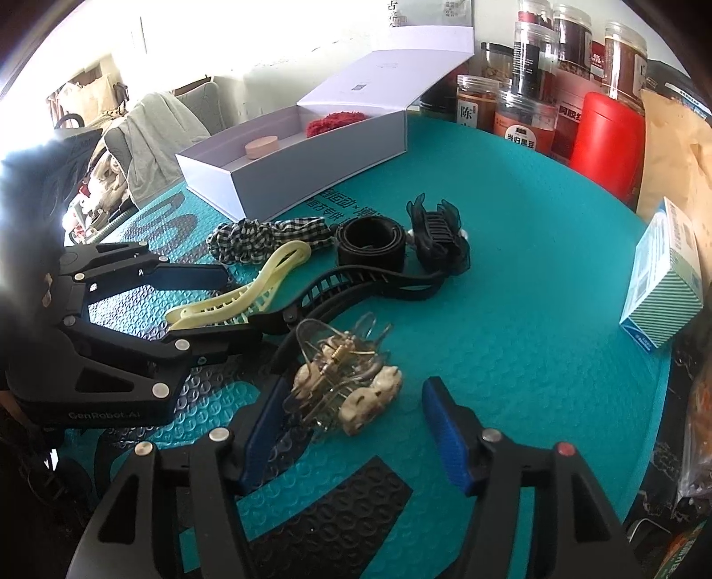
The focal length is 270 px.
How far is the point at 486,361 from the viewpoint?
12.5cm

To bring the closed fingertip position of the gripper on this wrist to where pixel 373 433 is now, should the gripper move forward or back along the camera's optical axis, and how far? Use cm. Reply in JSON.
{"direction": "back", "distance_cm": 2.0}

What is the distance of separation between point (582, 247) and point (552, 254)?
0.144ft

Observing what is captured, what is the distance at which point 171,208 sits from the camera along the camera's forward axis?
0.29 m

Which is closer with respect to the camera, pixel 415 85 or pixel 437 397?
pixel 437 397

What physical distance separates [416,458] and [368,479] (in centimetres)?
2.2

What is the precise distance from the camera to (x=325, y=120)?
0.26 metres

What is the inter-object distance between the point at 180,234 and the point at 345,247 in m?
0.20

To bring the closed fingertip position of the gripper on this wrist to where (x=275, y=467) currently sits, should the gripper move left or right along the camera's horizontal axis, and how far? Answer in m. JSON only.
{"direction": "left", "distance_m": 0.036}

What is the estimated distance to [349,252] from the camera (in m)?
0.15

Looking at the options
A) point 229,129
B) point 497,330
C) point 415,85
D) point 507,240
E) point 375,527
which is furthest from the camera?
point 229,129

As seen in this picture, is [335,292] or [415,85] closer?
[335,292]

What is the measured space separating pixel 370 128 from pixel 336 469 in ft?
0.95

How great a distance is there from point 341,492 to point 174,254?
23.9 cm

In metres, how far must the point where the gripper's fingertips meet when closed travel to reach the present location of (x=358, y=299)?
0.04

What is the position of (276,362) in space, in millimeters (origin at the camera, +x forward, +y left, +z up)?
(122, 37, -26)

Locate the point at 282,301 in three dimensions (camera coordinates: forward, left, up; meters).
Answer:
(0.162, 0.043, 0.002)

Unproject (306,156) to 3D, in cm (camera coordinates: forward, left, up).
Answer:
(21.1, 4.2, 13.0)

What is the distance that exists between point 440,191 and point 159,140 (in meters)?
0.93

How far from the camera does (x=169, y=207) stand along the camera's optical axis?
29.7cm

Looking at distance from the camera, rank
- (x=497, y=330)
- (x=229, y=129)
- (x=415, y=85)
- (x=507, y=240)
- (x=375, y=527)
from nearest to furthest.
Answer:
(x=375, y=527)
(x=497, y=330)
(x=507, y=240)
(x=415, y=85)
(x=229, y=129)

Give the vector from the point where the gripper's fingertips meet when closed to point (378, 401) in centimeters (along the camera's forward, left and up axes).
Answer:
(-2.9, -0.8, 0.0)

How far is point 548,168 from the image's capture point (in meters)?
0.22

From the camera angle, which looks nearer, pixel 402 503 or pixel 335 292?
pixel 402 503

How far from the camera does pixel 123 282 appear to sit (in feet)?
0.39

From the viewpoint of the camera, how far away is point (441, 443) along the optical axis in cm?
8.8

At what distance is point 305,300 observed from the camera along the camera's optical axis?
5.82 inches
